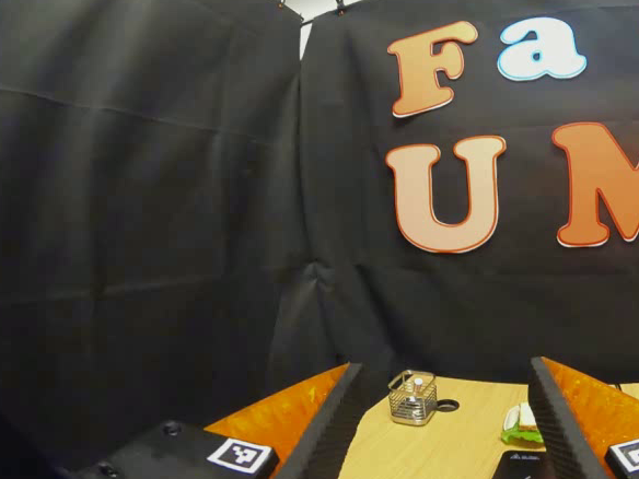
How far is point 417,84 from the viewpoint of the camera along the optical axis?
0.828 metres

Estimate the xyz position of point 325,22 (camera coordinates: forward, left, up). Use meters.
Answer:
(1.098, 0.053, 0.921)

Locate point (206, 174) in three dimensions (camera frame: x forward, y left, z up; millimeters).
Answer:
(774, 273, 159)

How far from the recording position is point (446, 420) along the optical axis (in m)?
0.541

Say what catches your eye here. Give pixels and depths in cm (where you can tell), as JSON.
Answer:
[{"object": "green-and-white packet", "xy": [520, 429], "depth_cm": 42.3}, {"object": "small wire basket", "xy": [413, 398]}]

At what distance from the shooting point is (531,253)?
0.645 m

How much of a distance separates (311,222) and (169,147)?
46.2 centimetres

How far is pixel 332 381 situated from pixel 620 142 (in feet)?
2.460

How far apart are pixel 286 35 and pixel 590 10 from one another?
1018 mm

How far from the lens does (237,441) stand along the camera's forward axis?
87 mm

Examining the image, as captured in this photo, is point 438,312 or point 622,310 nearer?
point 622,310

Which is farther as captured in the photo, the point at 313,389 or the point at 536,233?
the point at 536,233

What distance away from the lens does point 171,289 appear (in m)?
0.662

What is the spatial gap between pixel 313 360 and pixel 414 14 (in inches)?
46.74

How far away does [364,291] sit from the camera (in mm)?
956

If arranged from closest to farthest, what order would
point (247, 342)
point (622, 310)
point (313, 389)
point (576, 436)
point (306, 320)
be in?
point (576, 436)
point (313, 389)
point (622, 310)
point (247, 342)
point (306, 320)

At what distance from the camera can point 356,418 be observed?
0.124m

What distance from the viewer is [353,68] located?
994 millimetres
